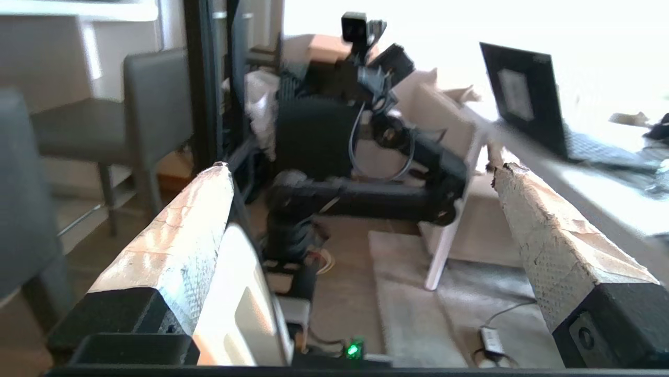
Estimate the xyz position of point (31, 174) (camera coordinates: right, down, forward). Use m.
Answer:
(-0.406, -0.024, 0.444)

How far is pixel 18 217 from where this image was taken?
0.439 m

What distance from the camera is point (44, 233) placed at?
483 mm

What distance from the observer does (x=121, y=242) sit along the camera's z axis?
4.685 ft

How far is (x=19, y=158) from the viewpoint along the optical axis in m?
0.425

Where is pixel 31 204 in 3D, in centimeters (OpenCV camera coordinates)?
(-41.5, 1.7, 45.3)

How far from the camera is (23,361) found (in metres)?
0.938

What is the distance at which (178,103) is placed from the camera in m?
0.934

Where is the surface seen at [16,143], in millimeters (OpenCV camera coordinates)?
(-400, -60, 417)

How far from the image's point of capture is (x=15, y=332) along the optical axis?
3.318 feet

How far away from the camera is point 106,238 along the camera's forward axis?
4.686 feet

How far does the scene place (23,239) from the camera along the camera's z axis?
453 millimetres
